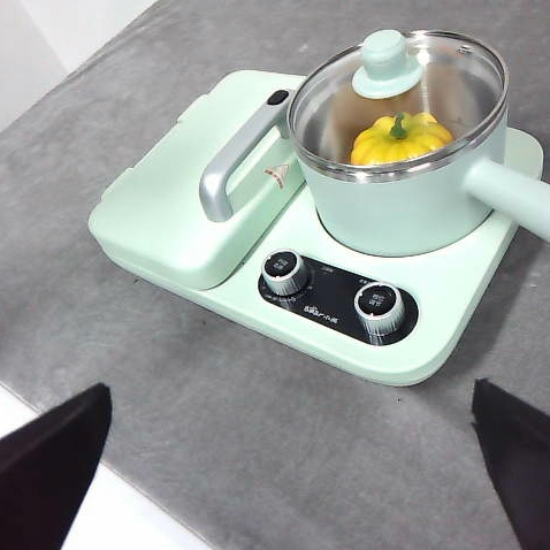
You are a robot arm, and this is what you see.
Prompt: If the chrome handle were knocked directly away from the lid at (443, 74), would it slide toward the left or right edge of the picture?
Response: left

Prompt: If an object at the centre and the yellow pumpkin were listed from right to left, would the yellow pumpkin be listed after or before the centre object?
Response: before

Prompt: If this photo were rotated 90 degrees clockwise, would the chrome handle be below or above the yellow pumpkin?
Response: above

Prompt: From the camera's view, which side of the gripper, left or right, is opposite the side the lid is on?
Response: left

